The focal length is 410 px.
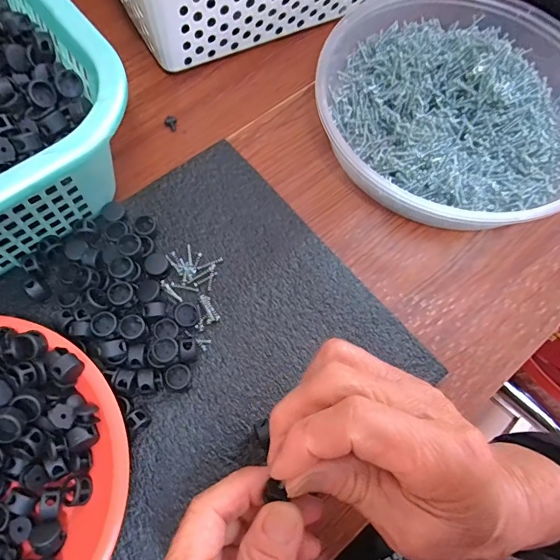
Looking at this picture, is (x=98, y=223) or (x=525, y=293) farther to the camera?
(x=525, y=293)

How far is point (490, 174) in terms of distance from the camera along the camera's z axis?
344 mm

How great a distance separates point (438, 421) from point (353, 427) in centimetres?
3.6

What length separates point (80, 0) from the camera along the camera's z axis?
426 mm

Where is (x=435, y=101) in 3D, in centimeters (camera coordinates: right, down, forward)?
(12.6, -14.4, 36.1)

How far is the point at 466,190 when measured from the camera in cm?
32.6

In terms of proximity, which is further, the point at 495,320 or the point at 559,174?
the point at 559,174

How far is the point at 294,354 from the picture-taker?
0.907 feet

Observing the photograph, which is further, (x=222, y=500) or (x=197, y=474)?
(x=197, y=474)

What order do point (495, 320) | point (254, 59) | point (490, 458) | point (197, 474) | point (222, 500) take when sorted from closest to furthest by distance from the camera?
1. point (490, 458)
2. point (222, 500)
3. point (197, 474)
4. point (495, 320)
5. point (254, 59)

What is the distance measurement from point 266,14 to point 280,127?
3.71 inches

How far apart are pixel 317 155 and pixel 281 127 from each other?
4.1 centimetres

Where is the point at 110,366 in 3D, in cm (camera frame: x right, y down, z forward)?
(-10.9, 5.7, 24.8)

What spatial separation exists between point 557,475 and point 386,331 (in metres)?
0.12

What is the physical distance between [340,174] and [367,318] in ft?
0.43

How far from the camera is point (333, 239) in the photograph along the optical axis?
1.077 feet

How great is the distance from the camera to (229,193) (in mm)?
324

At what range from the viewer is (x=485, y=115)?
1.185 feet

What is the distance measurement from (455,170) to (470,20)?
174 mm

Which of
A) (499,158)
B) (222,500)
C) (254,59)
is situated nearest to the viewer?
(222,500)

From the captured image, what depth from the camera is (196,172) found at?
12.99 inches

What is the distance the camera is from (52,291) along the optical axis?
279 mm

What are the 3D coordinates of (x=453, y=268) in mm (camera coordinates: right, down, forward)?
(134, -7, 332)
